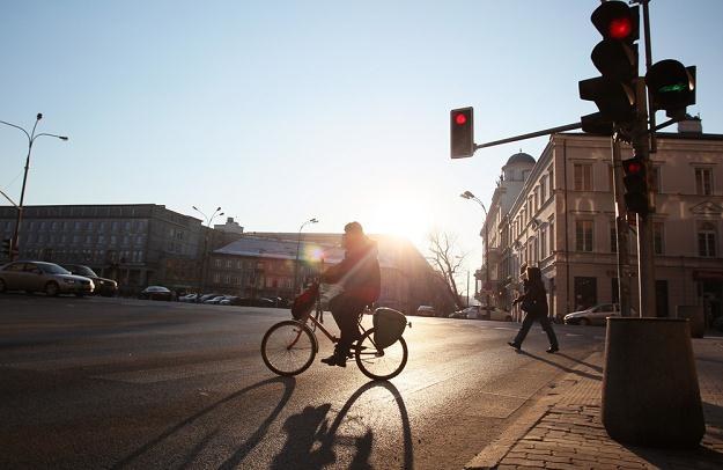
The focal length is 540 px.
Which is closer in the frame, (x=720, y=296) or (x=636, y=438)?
(x=636, y=438)

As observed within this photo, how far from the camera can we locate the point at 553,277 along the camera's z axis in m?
39.9

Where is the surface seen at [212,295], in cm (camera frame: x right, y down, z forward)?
(-1942, 790, 7044)

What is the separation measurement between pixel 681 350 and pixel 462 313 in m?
46.4

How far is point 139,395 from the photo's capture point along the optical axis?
16.1 feet

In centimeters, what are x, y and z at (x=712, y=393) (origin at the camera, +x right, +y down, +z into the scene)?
(433, 195, 669)

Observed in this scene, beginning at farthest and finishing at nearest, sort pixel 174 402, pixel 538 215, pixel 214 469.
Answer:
1. pixel 538 215
2. pixel 174 402
3. pixel 214 469

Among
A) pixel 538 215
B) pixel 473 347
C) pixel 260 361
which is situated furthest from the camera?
pixel 538 215

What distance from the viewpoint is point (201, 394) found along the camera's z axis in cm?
515

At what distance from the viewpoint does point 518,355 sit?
35.2 ft

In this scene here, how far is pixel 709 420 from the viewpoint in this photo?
4832mm

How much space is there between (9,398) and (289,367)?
2.95 metres

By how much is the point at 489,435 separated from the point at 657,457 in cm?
123

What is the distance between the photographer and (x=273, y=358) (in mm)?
6652

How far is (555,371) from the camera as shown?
8.69m

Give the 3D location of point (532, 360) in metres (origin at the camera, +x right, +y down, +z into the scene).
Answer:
(3.18, 2.33, 10.05)

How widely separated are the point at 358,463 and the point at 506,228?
230 feet

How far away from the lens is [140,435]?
12.1ft

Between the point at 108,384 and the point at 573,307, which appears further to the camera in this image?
the point at 573,307

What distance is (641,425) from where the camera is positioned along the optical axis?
3.74m

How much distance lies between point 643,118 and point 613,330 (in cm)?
227

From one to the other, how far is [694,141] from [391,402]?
140ft

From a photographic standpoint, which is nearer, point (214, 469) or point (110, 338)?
point (214, 469)
